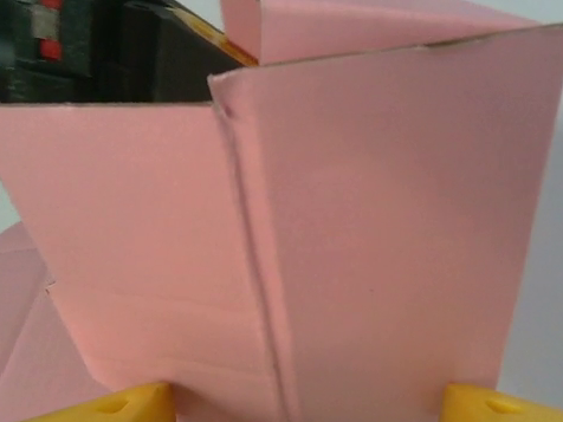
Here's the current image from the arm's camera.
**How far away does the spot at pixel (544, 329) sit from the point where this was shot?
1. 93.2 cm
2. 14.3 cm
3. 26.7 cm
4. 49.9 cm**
3.

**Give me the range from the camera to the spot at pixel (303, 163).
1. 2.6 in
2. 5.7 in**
1.

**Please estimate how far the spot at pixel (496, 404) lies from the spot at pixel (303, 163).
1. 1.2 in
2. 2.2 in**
2.

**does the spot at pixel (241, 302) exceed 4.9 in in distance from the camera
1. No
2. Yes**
1.

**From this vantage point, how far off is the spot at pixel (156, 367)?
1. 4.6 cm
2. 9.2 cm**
2.

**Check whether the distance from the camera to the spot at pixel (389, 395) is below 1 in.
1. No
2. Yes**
1.

